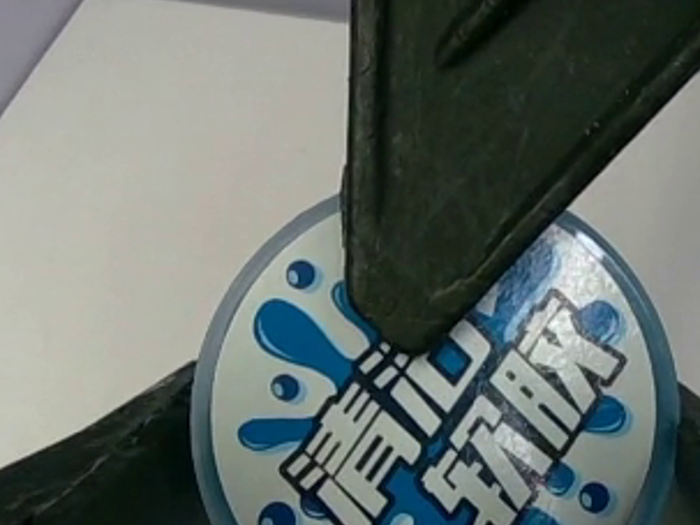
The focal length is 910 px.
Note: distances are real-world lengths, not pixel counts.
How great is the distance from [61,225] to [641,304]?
650mm

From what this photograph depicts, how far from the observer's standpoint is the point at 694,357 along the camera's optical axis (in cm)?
56.7

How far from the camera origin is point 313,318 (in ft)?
0.40

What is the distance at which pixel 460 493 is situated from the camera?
9.1cm

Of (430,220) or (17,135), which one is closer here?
(430,220)

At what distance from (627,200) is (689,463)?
562 mm

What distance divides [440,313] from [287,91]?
2.202 ft

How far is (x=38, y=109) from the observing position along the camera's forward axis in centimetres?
79.6

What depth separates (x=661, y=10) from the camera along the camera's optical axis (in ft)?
0.36

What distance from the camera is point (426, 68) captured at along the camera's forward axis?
113mm

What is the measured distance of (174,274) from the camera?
674 mm

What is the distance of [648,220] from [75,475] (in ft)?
1.93

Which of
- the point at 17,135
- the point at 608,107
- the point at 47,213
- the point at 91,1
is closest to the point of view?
the point at 608,107

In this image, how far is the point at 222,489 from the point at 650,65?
0.08 metres

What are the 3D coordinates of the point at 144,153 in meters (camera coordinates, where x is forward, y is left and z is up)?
(0.748, 0.160, 0.085)

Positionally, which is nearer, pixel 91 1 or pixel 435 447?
pixel 435 447

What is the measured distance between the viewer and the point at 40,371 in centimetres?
64.4

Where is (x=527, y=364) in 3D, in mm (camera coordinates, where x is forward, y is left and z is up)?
(119, -24, -14)

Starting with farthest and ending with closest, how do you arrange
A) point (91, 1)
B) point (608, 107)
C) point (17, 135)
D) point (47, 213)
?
point (91, 1) → point (17, 135) → point (47, 213) → point (608, 107)

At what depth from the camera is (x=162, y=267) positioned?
67.9 centimetres

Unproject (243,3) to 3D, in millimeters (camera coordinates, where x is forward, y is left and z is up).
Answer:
(890, 98, 245)

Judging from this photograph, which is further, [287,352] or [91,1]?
[91,1]
